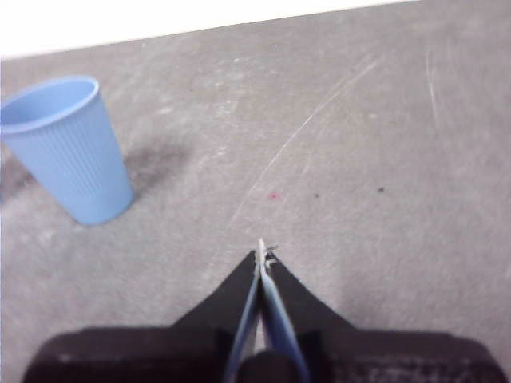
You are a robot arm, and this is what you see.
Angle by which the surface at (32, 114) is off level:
87 deg
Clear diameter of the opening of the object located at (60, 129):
7.7 centimeters
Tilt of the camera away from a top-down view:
50 deg
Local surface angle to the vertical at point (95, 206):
2 deg
